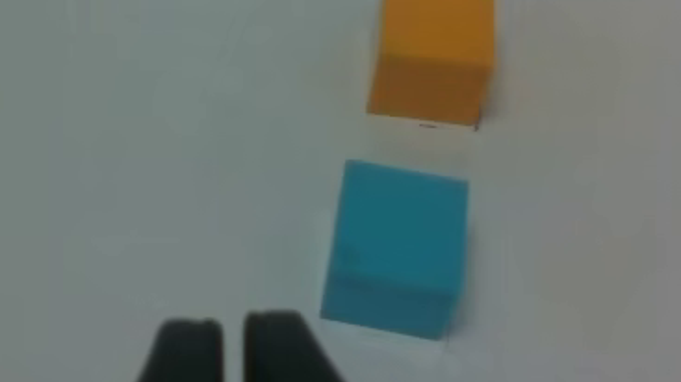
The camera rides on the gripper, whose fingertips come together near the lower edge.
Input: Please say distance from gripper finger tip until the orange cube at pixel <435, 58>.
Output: 11.4 inches
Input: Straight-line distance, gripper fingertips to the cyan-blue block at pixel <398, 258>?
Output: 9.4 inches
